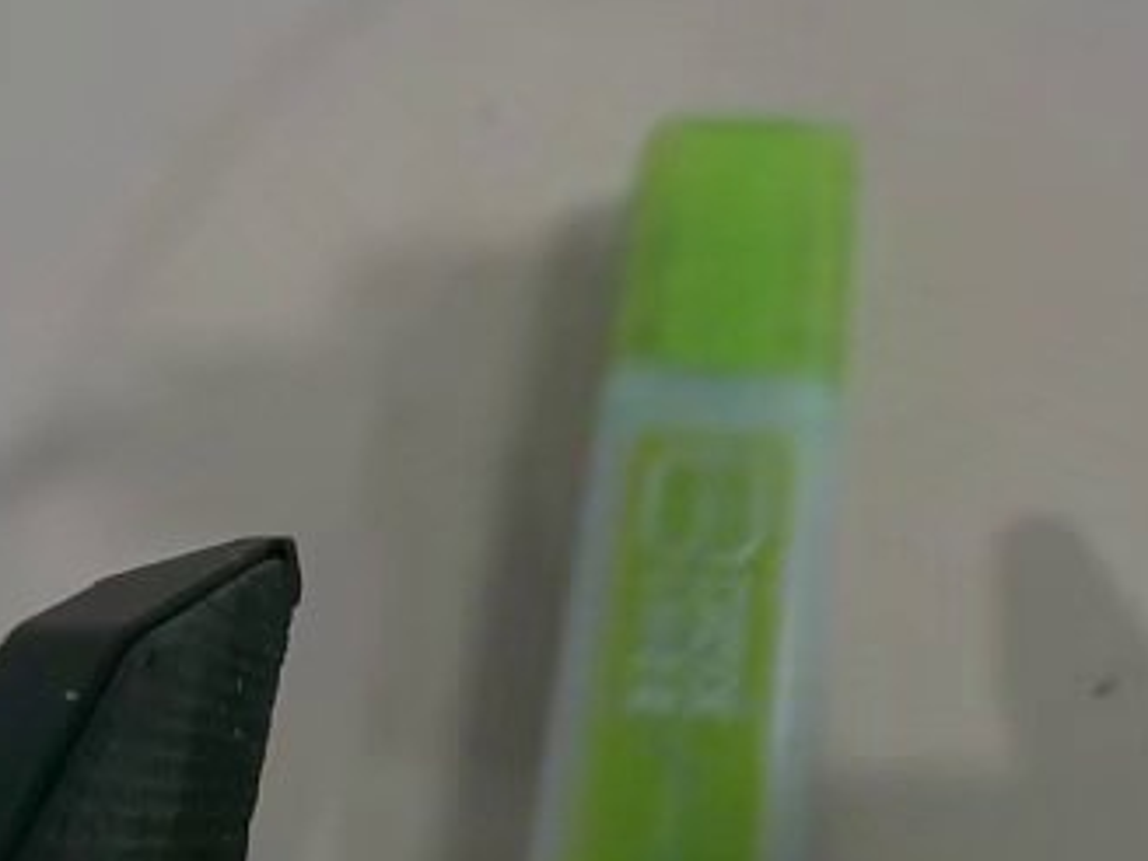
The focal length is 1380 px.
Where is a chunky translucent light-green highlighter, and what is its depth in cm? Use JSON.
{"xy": [691, 645], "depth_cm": 11.5}
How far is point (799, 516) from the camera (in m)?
0.119
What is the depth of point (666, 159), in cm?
13.7
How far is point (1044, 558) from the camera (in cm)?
13.5
